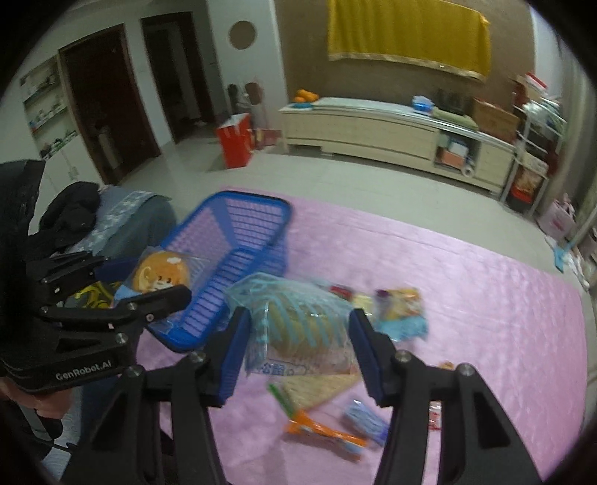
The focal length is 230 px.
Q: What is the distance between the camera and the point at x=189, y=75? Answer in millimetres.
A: 2358 mm
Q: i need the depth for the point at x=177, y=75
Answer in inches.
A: 96.8 in
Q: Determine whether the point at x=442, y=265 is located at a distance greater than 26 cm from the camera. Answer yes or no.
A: yes
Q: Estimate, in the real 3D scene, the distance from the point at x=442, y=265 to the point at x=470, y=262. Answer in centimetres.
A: 7.4 cm
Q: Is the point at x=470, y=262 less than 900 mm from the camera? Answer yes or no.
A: yes
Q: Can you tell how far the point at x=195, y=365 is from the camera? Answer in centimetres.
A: 6.8 cm
